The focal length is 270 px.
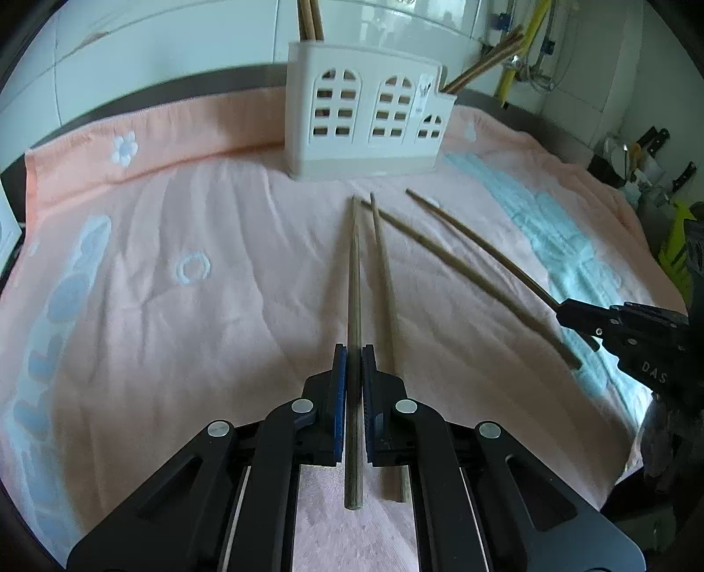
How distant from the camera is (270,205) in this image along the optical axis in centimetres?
22.0

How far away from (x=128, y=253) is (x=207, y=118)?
0.190m

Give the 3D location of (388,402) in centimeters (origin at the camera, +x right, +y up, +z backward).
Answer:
(1.1, -3.6, -7.7)

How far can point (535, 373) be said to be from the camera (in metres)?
0.144

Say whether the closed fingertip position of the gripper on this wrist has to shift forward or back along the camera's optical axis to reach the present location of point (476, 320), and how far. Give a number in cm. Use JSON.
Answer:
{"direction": "forward", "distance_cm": 3.8}

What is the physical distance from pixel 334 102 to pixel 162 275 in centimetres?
20.4

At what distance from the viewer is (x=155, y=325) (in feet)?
0.430

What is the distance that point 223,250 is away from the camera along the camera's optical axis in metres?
0.179

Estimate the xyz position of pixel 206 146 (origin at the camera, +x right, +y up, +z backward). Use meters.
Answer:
(-0.179, 0.167, -0.263)

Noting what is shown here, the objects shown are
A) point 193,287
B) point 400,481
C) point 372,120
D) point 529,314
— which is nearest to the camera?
point 400,481

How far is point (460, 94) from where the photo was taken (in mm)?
366

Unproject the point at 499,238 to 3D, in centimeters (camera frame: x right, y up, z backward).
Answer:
(14.4, 4.5, -23.9)

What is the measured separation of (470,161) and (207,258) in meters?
0.405

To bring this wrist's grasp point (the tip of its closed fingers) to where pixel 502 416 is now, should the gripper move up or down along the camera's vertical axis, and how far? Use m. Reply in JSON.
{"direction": "down", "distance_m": 0.041}

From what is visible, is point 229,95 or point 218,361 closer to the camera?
point 218,361

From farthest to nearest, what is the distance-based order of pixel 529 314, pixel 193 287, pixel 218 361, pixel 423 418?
pixel 529 314 → pixel 193 287 → pixel 218 361 → pixel 423 418

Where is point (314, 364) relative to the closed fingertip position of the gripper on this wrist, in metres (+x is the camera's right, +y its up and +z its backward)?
(-0.020, -0.007, -0.005)

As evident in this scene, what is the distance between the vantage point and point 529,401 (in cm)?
13.2

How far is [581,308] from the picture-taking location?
0.142m

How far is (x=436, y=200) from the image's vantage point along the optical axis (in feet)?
0.883

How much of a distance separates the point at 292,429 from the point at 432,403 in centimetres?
9.1

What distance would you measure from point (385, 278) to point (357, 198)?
100 millimetres

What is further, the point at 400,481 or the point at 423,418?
the point at 400,481

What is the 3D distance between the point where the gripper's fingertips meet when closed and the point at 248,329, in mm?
61

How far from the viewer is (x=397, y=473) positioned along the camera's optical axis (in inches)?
4.07

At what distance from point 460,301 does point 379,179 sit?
0.546 feet

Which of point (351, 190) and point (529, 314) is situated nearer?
point (529, 314)
